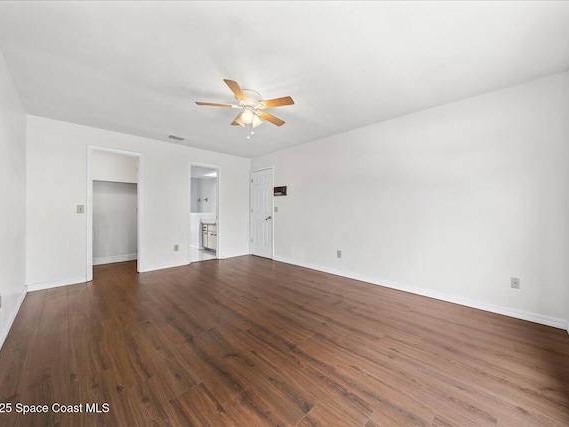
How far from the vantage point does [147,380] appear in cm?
158

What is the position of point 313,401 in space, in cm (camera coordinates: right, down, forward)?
(18, 114, 138)

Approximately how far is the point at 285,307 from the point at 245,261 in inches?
103

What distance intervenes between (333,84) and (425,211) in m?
2.01

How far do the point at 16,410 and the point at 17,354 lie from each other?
79 cm

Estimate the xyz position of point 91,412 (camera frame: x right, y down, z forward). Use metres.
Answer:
(-1.09, 1.13, 1.35)

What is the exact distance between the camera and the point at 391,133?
11.0 feet

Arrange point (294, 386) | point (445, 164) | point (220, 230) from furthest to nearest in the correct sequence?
point (220, 230), point (445, 164), point (294, 386)

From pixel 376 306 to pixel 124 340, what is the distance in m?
2.60

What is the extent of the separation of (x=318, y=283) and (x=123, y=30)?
11.6 ft

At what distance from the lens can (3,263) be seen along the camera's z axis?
2200 mm

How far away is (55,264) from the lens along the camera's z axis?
11.9ft

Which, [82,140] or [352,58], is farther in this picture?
[82,140]

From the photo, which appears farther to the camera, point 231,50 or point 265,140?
point 265,140

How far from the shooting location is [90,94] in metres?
2.77

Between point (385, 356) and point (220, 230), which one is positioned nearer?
point (385, 356)

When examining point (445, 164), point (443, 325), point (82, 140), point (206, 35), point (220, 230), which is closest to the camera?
point (206, 35)

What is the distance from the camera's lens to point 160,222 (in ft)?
15.1

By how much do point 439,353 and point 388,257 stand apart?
5.45 ft

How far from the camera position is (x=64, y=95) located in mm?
2812

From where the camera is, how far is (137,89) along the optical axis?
2.63 m

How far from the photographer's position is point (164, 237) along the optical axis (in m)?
4.64

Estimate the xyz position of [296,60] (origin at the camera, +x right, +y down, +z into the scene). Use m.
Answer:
(0.12, -1.37, 2.04)
